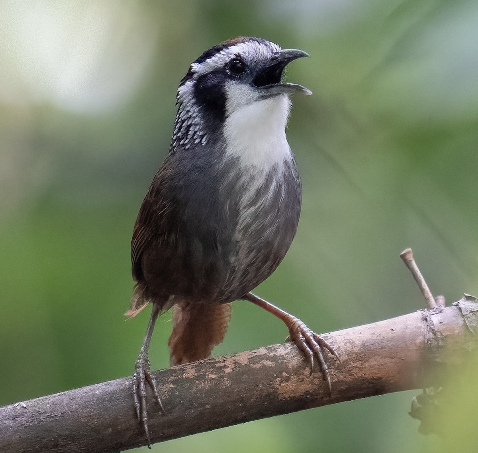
Using depth, how far is the bird near (x=220, y=208) from the point at (x=16, y=46) in millimeters?
Around 91 mm, point to point.
Using depth, how far is the point at (x=268, y=132) from the point at (x=367, y=230) in millimeters?
Around 39 mm, point to point.
Let me know the depth of the bird near (x=220, y=208). Give it in millimeters.
The bird near (x=220, y=208) sits about 230 mm away.
How far from the camera would you say the point at (x=16, y=46) is in millimeters?
Estimated at 269 mm.
Need depth of the point at (x=268, y=132) from the camera. Give it in millimeters.
Estimated at 228 mm.
distance camera the point at (x=414, y=51)
Give it in millimeters.
About 211 mm from the camera.
What depth does the camera see the point at (x=367, y=230) at in millimeters?
236 mm from the camera.
